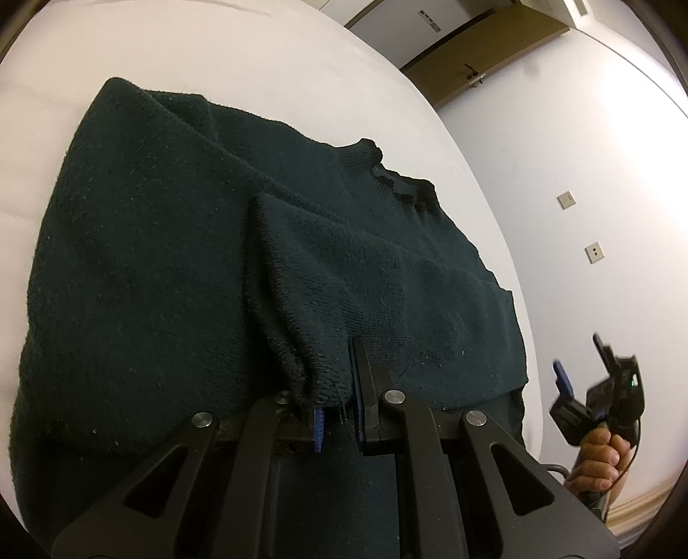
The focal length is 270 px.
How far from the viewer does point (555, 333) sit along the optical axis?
3.680 ft

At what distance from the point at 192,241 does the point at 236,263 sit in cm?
2.3

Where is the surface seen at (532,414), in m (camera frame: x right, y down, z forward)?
(0.368, 0.257, 0.356)

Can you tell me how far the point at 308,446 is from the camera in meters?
0.069

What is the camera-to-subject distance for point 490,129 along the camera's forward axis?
1.561 metres

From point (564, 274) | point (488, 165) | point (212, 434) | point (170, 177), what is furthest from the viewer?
point (488, 165)

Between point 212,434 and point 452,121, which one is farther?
point 452,121

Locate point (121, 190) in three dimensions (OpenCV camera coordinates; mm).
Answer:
(-96, -40, 81)

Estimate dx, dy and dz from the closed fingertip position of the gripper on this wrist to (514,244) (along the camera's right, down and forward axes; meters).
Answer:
(1.087, -0.258, 1.248)

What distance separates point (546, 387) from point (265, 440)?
5.605 ft

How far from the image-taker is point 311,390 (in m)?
0.088

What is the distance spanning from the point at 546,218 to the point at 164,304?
180.5cm

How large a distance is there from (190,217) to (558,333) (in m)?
1.692

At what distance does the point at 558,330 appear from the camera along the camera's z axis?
3.641ft

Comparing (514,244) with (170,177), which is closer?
(170,177)

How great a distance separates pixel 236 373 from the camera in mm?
100

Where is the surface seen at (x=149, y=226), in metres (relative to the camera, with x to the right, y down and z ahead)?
(-0.083, -0.024, 0.091)

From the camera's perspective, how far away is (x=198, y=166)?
0.364 ft

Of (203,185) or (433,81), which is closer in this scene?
(203,185)

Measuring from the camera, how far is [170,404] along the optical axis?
0.079 metres

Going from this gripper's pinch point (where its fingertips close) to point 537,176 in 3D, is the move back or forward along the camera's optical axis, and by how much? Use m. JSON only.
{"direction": "forward", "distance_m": 1.145}

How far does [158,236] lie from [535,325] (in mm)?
1682

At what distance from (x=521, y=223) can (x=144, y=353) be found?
180.6 centimetres

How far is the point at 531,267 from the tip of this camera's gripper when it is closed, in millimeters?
1630

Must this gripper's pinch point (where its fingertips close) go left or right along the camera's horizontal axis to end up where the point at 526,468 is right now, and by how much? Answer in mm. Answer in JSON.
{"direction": "right", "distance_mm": 50}

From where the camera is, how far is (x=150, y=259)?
0.089m

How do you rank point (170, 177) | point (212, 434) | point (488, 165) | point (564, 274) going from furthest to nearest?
point (488, 165), point (564, 274), point (170, 177), point (212, 434)
